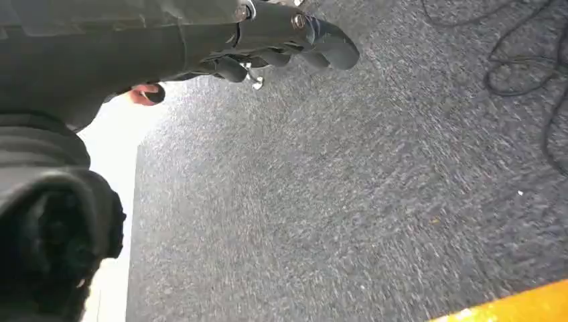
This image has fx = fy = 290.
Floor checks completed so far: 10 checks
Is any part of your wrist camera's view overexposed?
Yes, the area along the left side is washed out to bright white.
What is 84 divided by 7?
84 divided by 7 is 12.
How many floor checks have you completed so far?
10 checks
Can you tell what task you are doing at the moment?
No clear task is visible; the view just shows a dark hand held above the floor.
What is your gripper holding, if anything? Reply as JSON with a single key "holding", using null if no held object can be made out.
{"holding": null}
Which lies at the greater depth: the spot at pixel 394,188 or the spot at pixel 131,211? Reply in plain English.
Looking at the spot at pixel 394,188 and the spot at pixel 131,211, the one further back is the spot at pixel 131,211.
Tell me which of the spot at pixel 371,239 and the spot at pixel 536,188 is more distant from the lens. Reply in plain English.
Of the spot at pixel 371,239 and the spot at pixel 536,188, the camera is farther from the spot at pixel 371,239.
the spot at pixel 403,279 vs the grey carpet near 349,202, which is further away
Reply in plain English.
Depth comparison of the spot at pixel 403,279 and the grey carpet near 349,202: the farther is the grey carpet near 349,202.
